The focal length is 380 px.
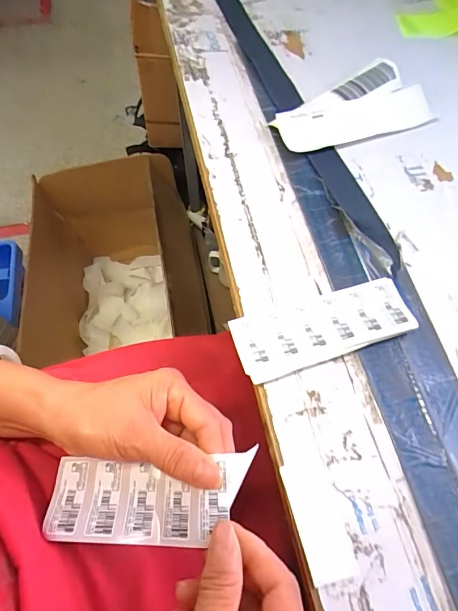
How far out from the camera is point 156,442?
0.234 m

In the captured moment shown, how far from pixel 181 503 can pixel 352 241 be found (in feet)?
0.936

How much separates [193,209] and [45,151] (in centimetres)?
82.8

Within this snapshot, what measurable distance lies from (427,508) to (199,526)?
17.0 cm

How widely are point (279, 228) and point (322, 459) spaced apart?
225mm

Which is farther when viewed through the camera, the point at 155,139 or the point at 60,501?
the point at 155,139

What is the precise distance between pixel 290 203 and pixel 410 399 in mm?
229

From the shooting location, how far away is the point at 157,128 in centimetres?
101.4

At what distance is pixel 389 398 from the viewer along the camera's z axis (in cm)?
31.7

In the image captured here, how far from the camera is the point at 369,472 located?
29.2cm

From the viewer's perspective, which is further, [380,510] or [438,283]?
[438,283]

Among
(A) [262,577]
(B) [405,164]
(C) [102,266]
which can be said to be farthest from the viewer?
(C) [102,266]

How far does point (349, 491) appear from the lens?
285 millimetres

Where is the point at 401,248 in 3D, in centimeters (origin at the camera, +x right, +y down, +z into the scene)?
(17.4, -5.8, 38.6)

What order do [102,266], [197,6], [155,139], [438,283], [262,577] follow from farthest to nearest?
[102,266], [155,139], [197,6], [438,283], [262,577]

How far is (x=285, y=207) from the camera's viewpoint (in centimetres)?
41.3

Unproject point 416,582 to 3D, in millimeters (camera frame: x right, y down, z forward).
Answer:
(128, 188, 259)

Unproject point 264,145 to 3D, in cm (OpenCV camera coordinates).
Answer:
(4.3, -19.1, 45.6)

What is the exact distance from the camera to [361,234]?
0.390 meters

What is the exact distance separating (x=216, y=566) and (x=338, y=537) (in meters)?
0.109

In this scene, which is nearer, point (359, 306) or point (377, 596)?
point (377, 596)

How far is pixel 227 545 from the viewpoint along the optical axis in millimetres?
214

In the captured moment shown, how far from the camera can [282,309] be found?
342 mm
